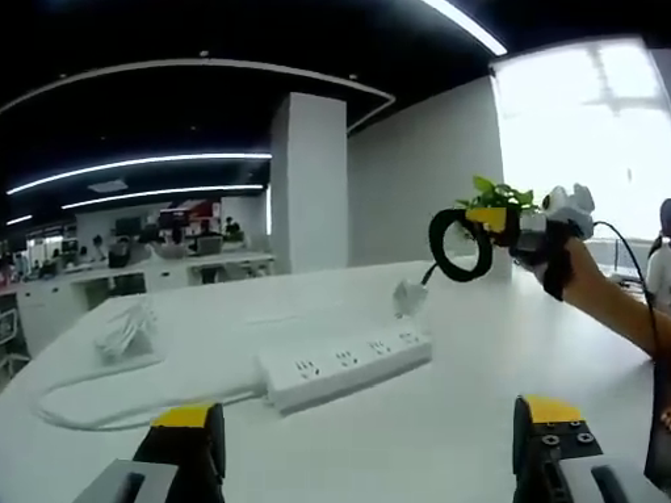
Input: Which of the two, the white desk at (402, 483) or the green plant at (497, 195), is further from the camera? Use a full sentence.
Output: Of the white desk at (402, 483) and the green plant at (497, 195), the camera is farther from the green plant.
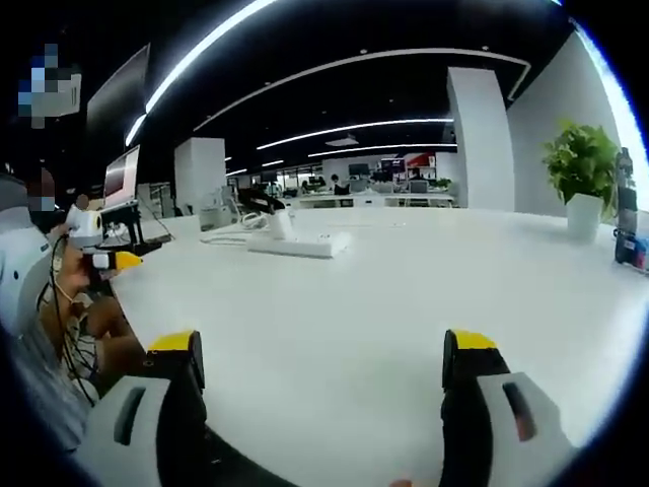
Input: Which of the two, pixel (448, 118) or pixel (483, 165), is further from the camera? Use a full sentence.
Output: Of pixel (448, 118) and pixel (483, 165), the camera is farther from pixel (448, 118).
